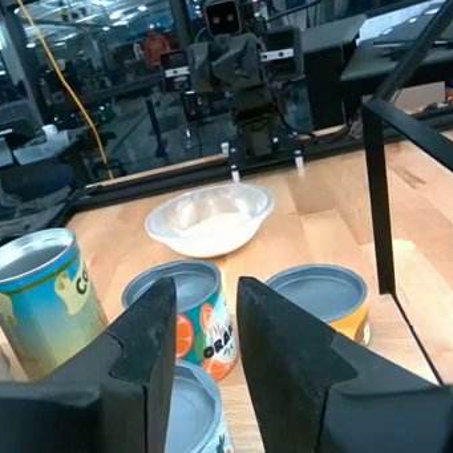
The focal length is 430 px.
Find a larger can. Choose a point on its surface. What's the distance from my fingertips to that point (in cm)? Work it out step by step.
Where the fingertips would meet: at (204, 293), depth ≈ 11.0 cm
Larger can: at (32, 275), depth ≈ 26.2 cm
Forward = object depth - fingertip depth = 26.2 - 11.0 = 15.2 cm
Right of the fingertips ≈ -9.1 cm
Down from the fingertips ≈ 1.6 cm
Total distance = sqrt(forward^2 + right^2 + down^2) = sqrt(15.2^2 + (-9.1)^2 + 1.6^2) = 17.8 cm
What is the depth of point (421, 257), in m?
0.406
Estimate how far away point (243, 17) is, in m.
0.549
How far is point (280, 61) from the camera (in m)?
0.541
